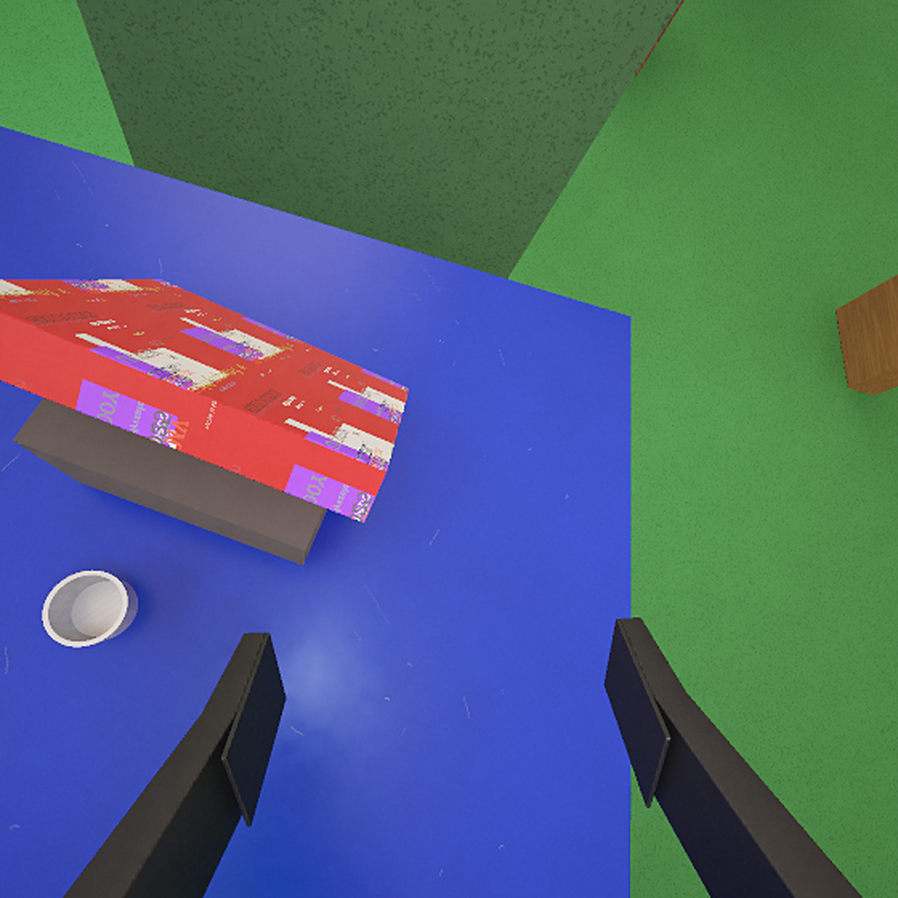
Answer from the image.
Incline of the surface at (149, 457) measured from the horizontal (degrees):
0°
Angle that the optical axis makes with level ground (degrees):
66°
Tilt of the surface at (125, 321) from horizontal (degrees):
51°
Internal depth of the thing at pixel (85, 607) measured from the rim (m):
0.024m
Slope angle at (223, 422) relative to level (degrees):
39°
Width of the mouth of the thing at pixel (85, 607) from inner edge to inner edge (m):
0.032m
